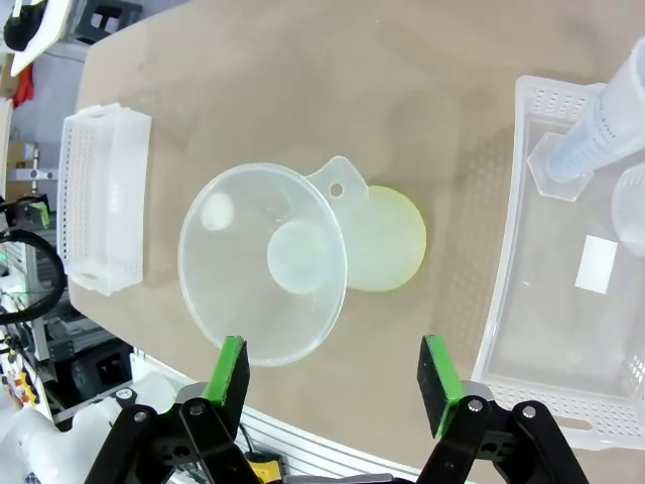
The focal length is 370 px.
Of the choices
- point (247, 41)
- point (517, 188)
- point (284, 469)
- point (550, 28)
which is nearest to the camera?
point (517, 188)

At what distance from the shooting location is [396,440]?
15.17 inches

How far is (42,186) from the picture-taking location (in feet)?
7.961

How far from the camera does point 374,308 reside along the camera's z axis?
1.253ft

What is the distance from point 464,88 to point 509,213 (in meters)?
0.148

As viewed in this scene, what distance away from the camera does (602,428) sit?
0.234 metres

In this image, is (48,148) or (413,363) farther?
(48,148)

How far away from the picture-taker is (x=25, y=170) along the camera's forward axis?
1.120 meters

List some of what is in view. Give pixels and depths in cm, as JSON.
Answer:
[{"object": "funnel", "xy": [264, 260], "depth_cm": 22.8}]

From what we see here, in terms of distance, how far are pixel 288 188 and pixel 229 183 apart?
0.105ft

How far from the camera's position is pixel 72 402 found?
1.766m

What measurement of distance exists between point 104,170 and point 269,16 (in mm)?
422

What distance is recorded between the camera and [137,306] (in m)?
0.567

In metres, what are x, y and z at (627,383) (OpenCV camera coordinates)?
(0.315, 0.141, 0.265)

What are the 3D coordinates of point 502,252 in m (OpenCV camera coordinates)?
(0.134, 0.003, 0.253)

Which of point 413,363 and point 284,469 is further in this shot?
point 284,469

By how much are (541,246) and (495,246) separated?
46mm

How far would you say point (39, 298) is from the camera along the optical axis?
1.280m
